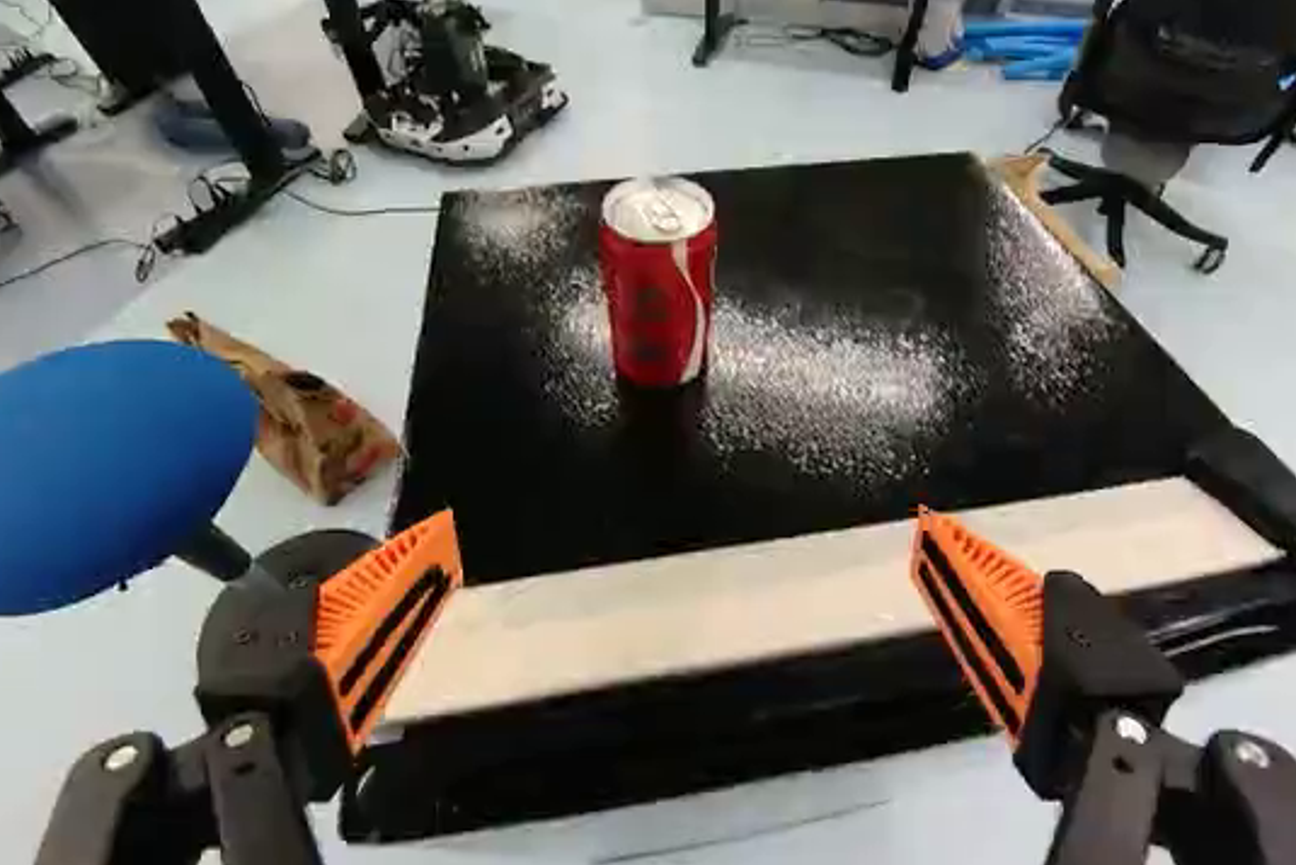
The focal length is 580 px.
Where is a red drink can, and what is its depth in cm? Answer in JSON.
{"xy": [657, 279], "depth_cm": 28.7}
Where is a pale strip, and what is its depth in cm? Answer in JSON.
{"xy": [727, 606], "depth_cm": 25.9}
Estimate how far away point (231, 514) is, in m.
1.152
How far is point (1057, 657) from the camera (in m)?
0.116
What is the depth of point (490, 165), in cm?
199.2
